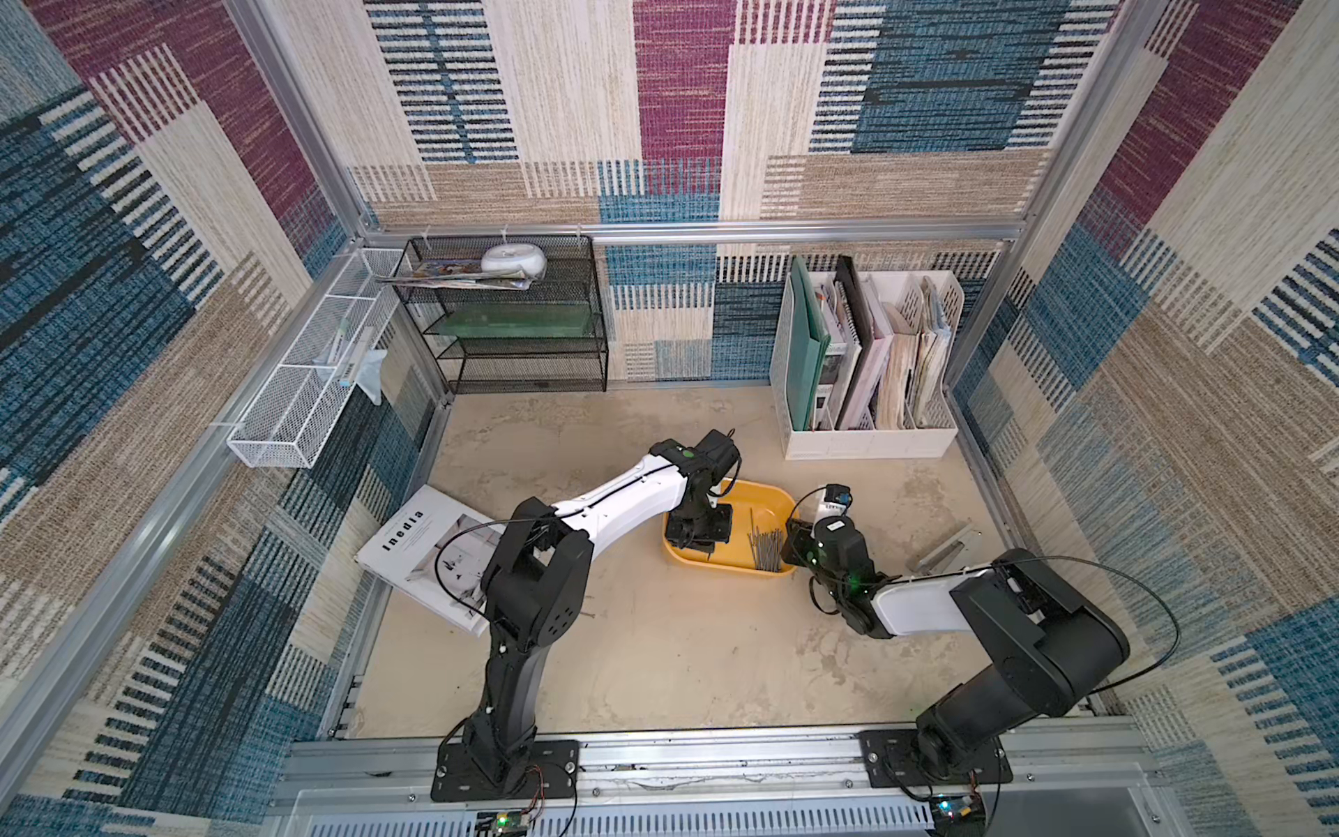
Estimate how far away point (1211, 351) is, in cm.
64.9
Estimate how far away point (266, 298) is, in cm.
74.3
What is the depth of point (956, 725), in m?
0.626
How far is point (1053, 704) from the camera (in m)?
0.450
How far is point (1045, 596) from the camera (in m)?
0.493
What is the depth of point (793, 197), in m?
0.928
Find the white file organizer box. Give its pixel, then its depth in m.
(863, 363), 0.902 m
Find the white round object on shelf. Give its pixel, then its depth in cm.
(514, 257), 91.0 cm
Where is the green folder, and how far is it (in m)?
(810, 336), 0.868 m
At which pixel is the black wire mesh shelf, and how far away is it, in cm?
(503, 314), 109.6 cm
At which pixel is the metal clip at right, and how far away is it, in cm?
(964, 546), 94.1 cm
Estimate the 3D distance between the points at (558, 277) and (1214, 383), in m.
1.009
